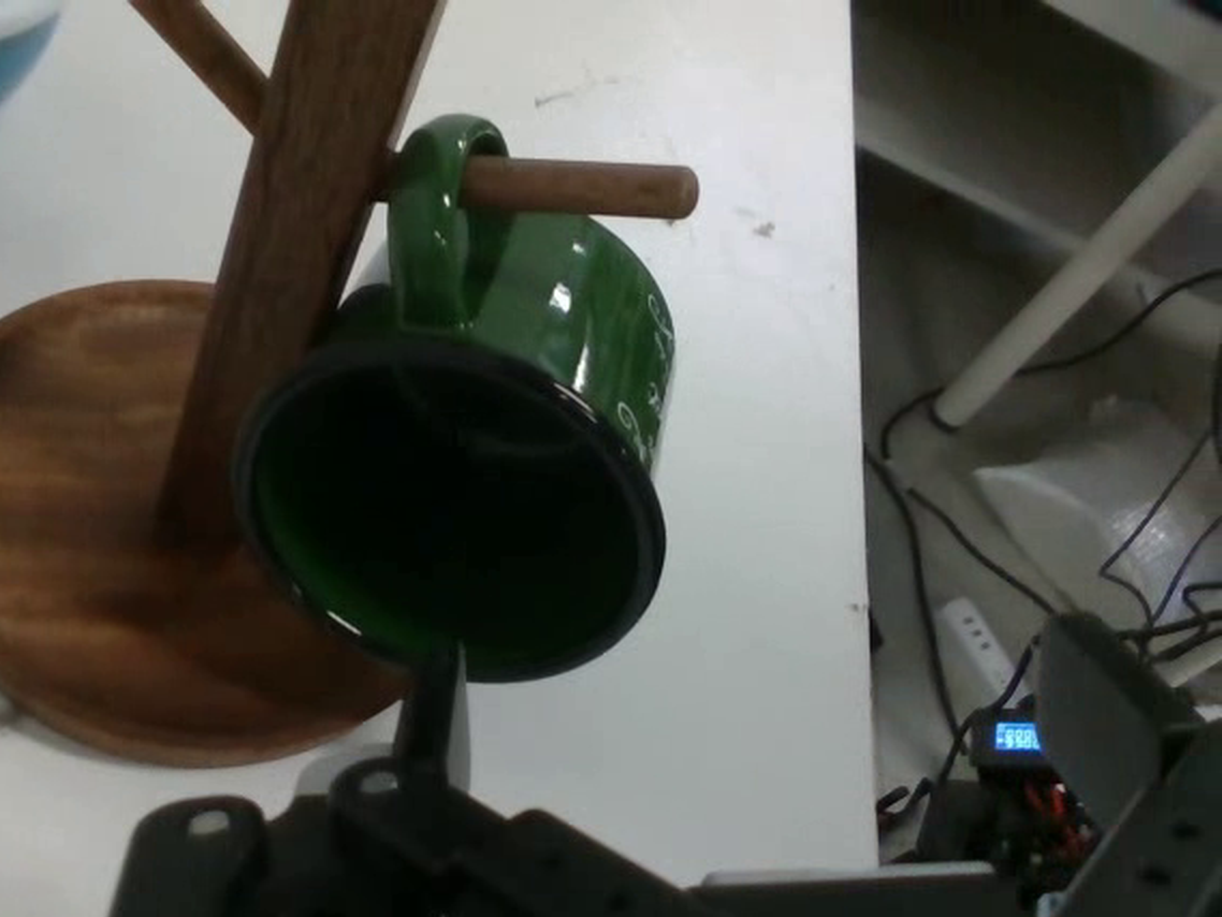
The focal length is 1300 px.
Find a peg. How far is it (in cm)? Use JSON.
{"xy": [578, 187], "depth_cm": 24.9}
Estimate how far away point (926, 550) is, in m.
1.320
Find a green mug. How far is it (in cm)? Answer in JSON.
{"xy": [473, 518], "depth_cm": 34.1}
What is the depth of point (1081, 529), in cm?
132.3
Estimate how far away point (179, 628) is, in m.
0.339
